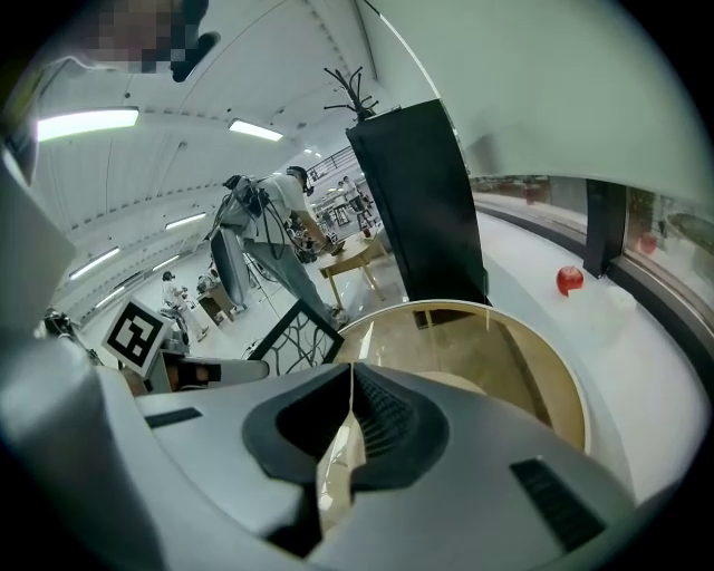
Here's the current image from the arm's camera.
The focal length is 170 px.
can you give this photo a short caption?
gripper's view of a busy workshop

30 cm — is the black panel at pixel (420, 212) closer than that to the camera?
no

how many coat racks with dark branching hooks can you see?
there's just one coat rack.

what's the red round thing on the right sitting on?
it's sitting on the white ledge by the window.

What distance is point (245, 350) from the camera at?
161.4 cm or so.

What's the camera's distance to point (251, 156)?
It's roughly 277.5 cm from the lens.

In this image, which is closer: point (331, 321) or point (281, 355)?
I'd say point (281, 355).

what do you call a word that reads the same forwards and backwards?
it's called a palindrome, like 'level'.

